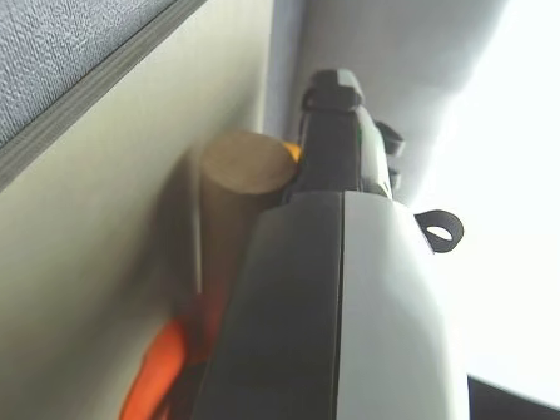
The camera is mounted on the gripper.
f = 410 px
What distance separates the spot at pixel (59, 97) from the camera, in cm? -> 6.9 centimeters
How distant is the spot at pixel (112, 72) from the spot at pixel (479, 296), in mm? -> 407 millimeters
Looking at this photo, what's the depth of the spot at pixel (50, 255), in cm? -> 6.9 centimeters
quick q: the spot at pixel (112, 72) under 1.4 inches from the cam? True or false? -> false
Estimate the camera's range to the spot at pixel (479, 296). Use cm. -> 39.5 centimeters
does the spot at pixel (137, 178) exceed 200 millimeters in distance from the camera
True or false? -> false
